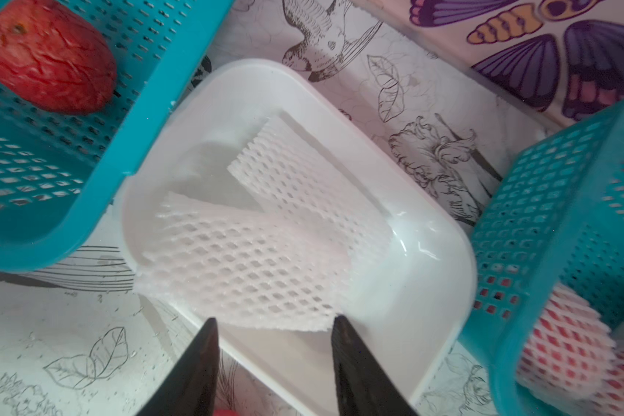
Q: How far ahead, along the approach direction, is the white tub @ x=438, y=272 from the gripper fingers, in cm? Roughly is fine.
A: 9 cm
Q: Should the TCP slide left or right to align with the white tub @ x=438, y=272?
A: right
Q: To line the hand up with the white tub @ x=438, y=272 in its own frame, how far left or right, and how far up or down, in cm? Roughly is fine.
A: right: 13 cm, down: 6 cm
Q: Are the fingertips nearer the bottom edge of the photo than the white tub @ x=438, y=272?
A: yes
